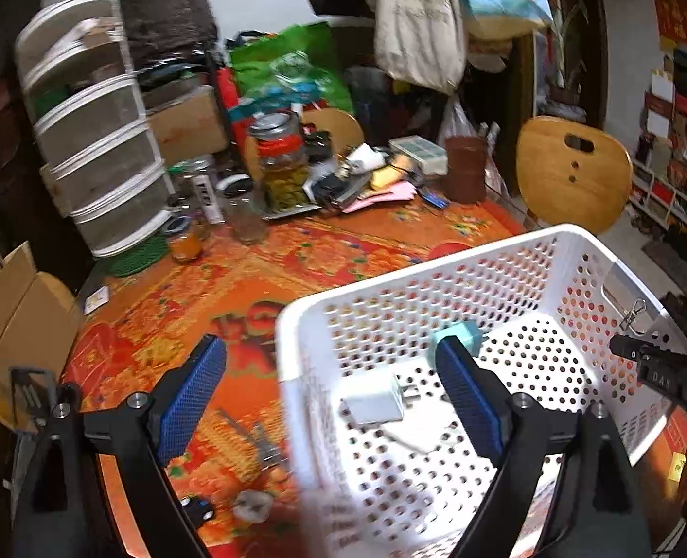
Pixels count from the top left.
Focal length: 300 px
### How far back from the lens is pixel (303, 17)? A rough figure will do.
About 0.94m.

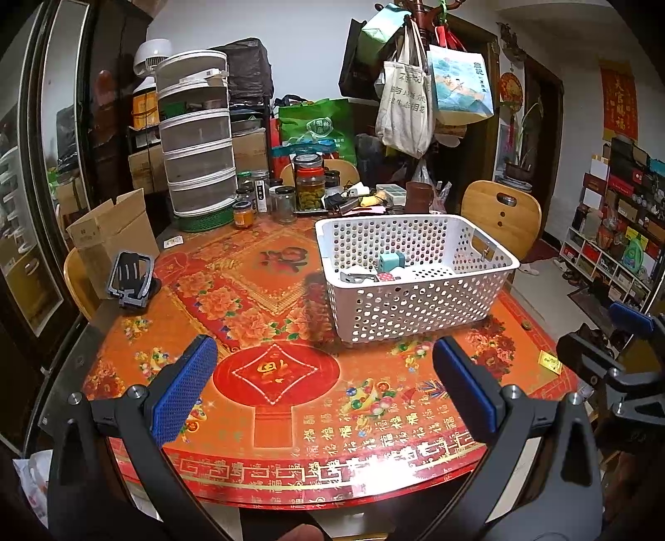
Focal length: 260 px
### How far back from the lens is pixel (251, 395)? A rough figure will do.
About 0.31m.

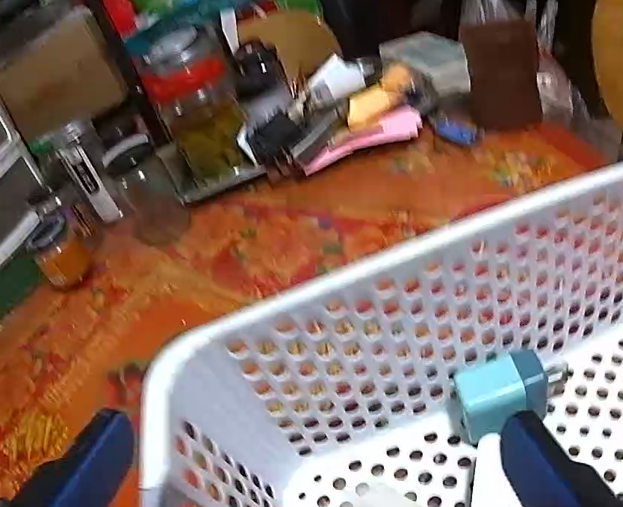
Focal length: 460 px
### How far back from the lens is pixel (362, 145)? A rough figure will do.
About 0.55m.

